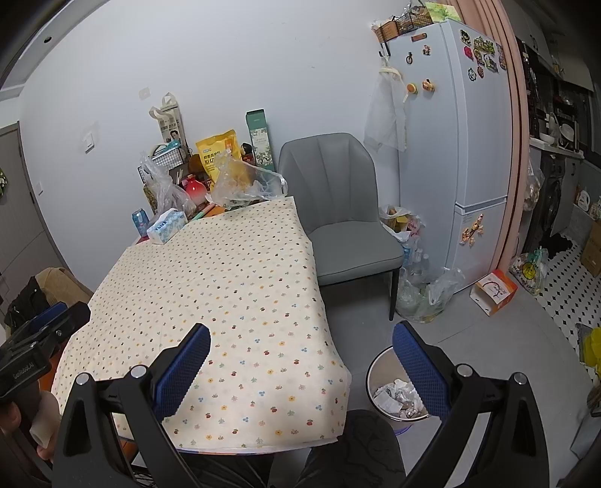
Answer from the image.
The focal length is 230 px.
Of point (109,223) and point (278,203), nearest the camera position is point (278,203).
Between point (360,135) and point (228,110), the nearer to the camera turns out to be point (228,110).
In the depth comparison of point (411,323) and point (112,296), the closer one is point (112,296).
